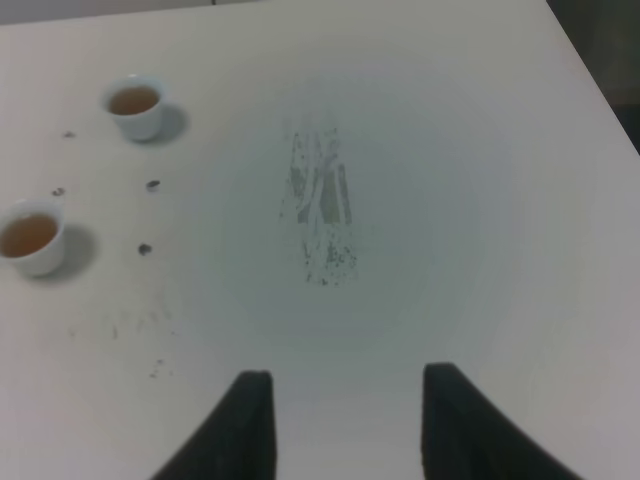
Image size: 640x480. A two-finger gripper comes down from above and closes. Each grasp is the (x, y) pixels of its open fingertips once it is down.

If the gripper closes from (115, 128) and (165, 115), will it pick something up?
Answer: No

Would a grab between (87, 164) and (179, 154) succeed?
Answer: No

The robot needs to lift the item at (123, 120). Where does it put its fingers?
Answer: [[95, 133], [183, 110]]

